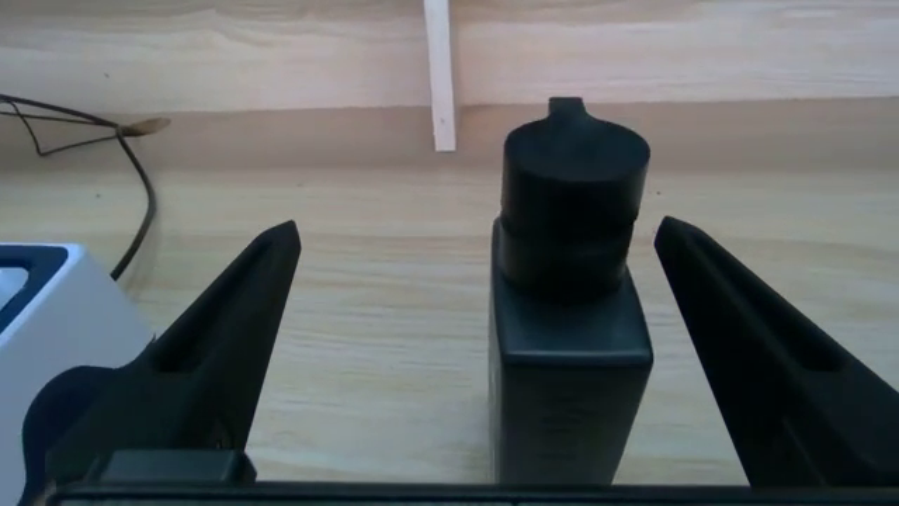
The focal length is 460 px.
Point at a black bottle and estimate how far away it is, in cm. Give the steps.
Location: (569, 335)
Edge pixels: (492, 291), (635, 291)
Size in the image = 635 - 492 = 143 px
Real size ≈ 3.4 cm
Distance = focal length × real size / size in the image = 460 × 3.4 / 143 = 10.9 cm
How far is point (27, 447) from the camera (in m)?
0.181
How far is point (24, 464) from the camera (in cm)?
18.1
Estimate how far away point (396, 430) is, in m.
0.201
